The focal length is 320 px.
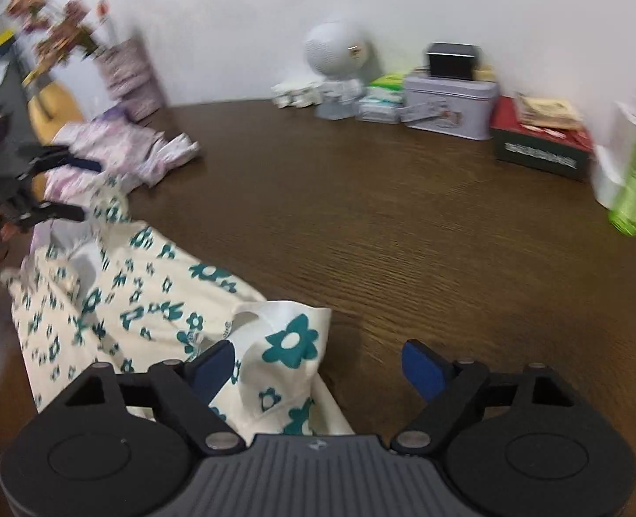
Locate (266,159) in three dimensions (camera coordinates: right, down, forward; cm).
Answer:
(-5.6, -11.0, 35.1)

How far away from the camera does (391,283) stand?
0.668 ft

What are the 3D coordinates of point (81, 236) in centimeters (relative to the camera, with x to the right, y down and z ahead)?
(-28.5, -2.8, 32.2)

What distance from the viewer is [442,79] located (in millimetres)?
298

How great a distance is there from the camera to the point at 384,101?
14.33 inches

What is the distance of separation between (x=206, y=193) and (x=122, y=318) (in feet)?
0.522

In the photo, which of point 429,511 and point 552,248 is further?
point 552,248

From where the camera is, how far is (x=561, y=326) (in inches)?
5.98

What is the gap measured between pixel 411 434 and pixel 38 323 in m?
0.378

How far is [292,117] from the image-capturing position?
42.5cm

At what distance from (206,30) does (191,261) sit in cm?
54.9

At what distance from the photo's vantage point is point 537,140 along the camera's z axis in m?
0.233

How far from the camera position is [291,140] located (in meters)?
0.371

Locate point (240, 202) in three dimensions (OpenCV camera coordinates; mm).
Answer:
(-73, -53, 302)

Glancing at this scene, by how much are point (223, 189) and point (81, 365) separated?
0.723 ft

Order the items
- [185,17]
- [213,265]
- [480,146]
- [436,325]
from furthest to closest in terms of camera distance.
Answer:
[185,17]
[480,146]
[213,265]
[436,325]

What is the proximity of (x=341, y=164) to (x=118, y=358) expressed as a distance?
0.260m

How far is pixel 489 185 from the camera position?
0.246 meters

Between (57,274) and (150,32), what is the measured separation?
70.1cm

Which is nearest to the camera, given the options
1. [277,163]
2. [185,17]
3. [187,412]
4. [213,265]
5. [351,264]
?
[187,412]

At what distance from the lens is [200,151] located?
418 mm

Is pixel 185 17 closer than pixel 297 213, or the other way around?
pixel 297 213

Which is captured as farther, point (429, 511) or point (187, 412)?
point (187, 412)
